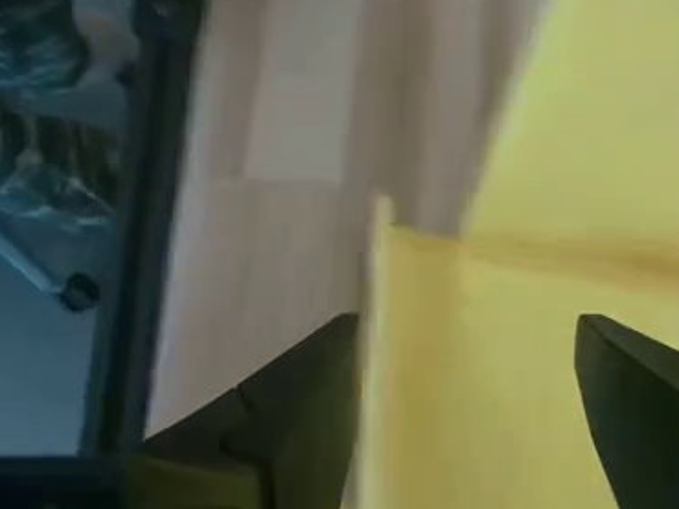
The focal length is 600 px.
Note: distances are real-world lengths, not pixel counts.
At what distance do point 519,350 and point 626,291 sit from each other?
3.8cm

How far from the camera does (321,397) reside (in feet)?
0.256

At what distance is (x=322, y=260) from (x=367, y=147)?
40 millimetres

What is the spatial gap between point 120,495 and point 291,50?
0.627 feet

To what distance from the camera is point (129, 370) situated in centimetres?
20.3

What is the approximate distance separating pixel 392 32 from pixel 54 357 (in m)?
1.013

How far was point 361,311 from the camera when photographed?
0.194 m

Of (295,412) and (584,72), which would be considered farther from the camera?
(584,72)

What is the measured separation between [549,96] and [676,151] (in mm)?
45

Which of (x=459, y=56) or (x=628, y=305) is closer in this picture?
(x=628, y=305)

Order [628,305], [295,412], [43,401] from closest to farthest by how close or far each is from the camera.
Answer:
[295,412] < [628,305] < [43,401]

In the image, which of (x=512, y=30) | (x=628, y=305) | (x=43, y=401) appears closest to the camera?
(x=628, y=305)

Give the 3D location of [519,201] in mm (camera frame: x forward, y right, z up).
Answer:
(185, 58, 17)

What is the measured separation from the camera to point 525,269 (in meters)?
0.181

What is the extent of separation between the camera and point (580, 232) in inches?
7.13

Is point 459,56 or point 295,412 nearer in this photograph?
point 295,412

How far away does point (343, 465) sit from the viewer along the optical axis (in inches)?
3.63

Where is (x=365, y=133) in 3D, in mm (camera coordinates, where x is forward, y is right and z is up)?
(201, 9, 41)

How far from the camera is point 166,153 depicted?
0.691 feet

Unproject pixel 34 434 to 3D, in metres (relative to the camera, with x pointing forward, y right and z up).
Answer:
(1.050, -0.493, -0.294)

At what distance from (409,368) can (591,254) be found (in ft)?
0.220

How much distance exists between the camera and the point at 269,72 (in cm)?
20.9

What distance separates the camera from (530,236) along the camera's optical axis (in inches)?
7.19
